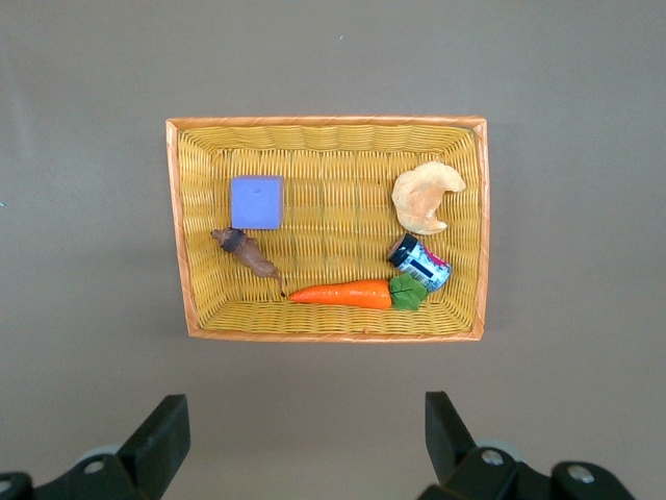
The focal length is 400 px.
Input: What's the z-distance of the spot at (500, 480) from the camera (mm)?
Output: 95 mm
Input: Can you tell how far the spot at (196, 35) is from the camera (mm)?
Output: 533 mm
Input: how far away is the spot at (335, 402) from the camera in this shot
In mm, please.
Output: 601 mm
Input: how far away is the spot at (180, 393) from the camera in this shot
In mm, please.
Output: 605 mm
